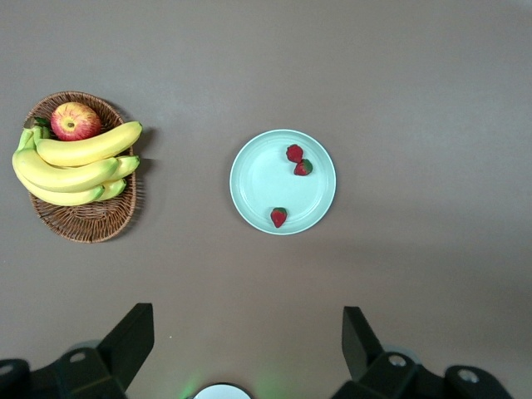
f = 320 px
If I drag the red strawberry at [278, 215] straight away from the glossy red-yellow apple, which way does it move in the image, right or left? Right
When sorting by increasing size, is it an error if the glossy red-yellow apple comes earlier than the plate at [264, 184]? No
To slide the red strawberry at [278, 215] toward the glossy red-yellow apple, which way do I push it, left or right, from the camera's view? Left
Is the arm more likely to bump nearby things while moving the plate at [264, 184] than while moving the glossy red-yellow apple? Yes
